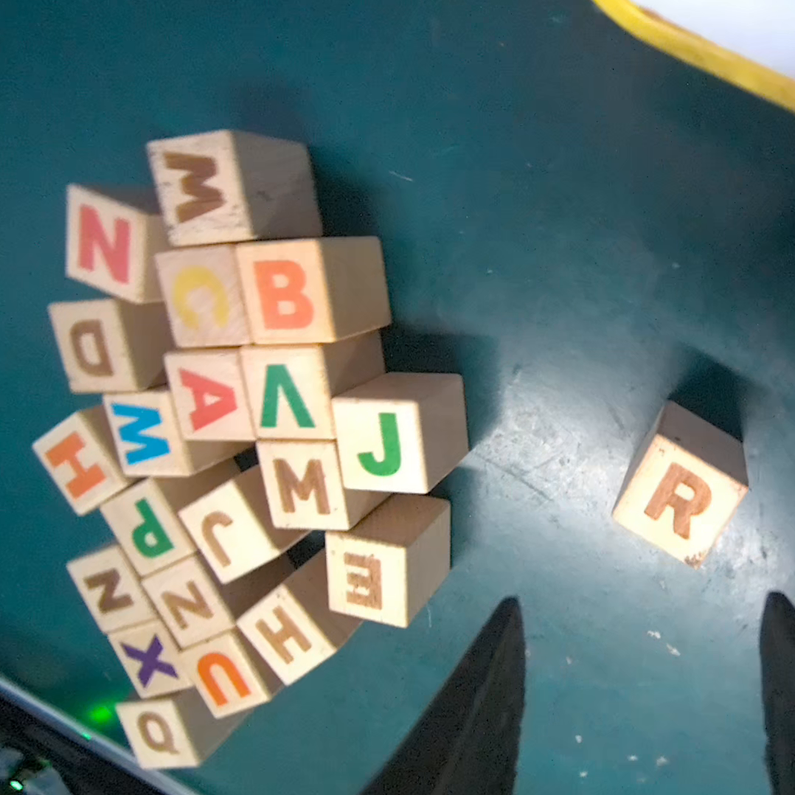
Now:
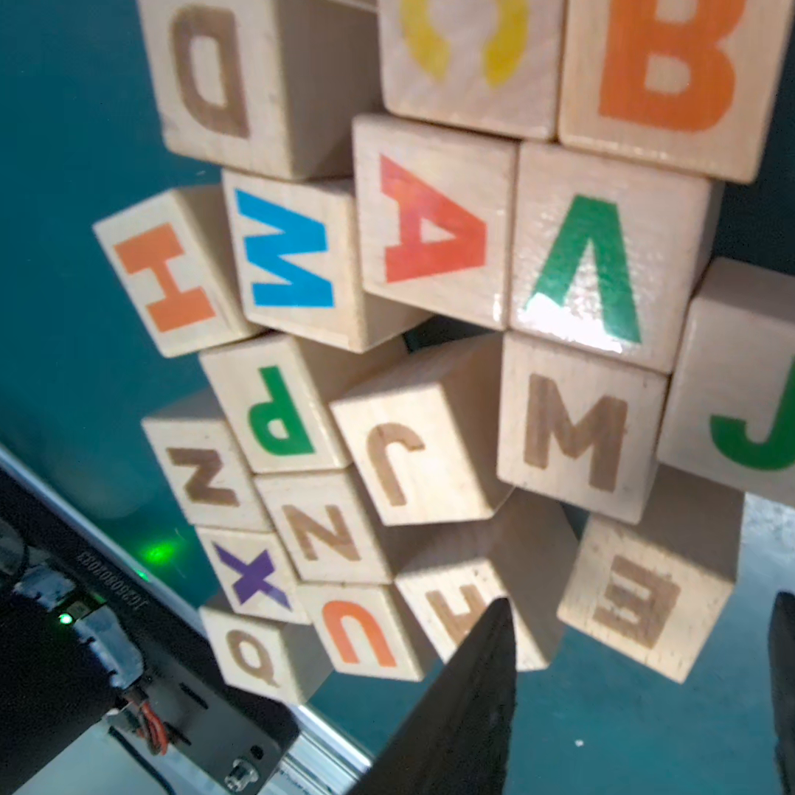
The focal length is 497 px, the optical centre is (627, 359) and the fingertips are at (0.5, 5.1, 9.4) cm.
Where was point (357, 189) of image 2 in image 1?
[171, 387]
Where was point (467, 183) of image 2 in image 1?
[220, 371]
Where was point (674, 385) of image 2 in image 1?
[338, 444]
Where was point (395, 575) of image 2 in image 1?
[236, 619]
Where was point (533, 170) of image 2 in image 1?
[247, 359]
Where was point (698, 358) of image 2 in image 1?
[342, 427]
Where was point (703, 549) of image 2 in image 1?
[393, 534]
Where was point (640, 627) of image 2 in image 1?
[371, 596]
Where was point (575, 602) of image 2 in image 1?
[334, 595]
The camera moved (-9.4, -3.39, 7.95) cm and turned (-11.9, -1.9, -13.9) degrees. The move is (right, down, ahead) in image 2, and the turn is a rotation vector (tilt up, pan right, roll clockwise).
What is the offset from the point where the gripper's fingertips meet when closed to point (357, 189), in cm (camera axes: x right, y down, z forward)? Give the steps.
Match in image 1: (171, 387)
Lens distortion: small
Without the rotation = (171, 387) rotated by (11.9, 1.9, 13.9) degrees = (205, 175)
Disparity in x = 205 - 357 = -152 px
Pixels from centre = 205 - 627 = -422 px
Depth = (focal length * move right - pixels from centre * move ahead) / disparity = (497 * (-9.4) - (-422) * 7.95) / (-152) = (-4671.8 - (-3354.9)) / (-152) = -1316.9 / (-152) = 8.7 cm
Right of the camera: about -4.7 cm
Down from the camera: about -2.8 cm
From the fingertips = (right, down, depth) - fingertips = (-4.7, -2.8, 8.7) - (0.5, 5.1, 9.4) = (-5.2, -7.9, -0.7) cm
Would the fingertips close on that exact spot? no
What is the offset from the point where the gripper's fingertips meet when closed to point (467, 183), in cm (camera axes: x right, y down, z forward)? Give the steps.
Match in image 1: (220, 371)
Lens distortion: small
Without the rotation = (220, 371) rotated by (11.9, 1.9, 13.9) degrees = (254, 170)
Disparity in x = 254 - 467 = -213 px
Pixels from centre = 254 - 627 = -373 px
Depth = (focal length * move right - pixels from centre * move ahead) / disparity = (497 * (-9.4) - (-373) * 7.95) / (-213) = (-4671.8 - (-2965.35)) / (-213) = -1706.45 / (-213) = 8.0 cm
Right of the camera: about -2.6 cm
Down from the camera: about -2.6 cm
From the fingertips = (right, down, depth) - fingertips = (-2.6, -2.6, 8.0) - (0.5, 5.1, 9.4) = (-3.1, -7.7, -1.4) cm
Would the fingertips close on that exact spot? no
